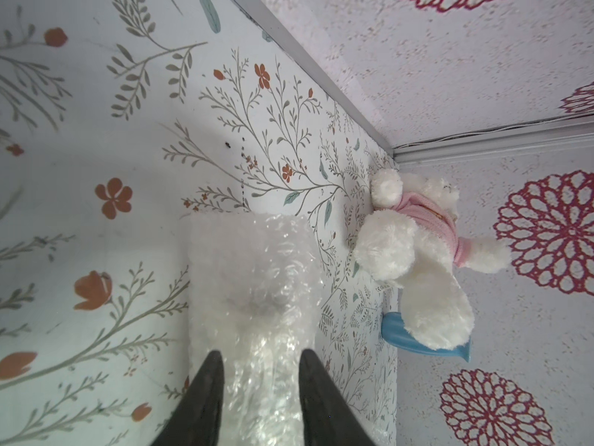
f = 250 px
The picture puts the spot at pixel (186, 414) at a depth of 62 millimeters.
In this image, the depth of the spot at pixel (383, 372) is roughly 491 millimeters.
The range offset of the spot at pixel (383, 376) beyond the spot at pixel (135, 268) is 381 millimeters.
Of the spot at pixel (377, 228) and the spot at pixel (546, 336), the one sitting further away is the spot at pixel (546, 336).
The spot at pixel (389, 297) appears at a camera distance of 518 millimeters.
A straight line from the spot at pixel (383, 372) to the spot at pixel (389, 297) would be 129 millimeters long.
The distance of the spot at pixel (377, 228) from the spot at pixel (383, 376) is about 328 millimeters.
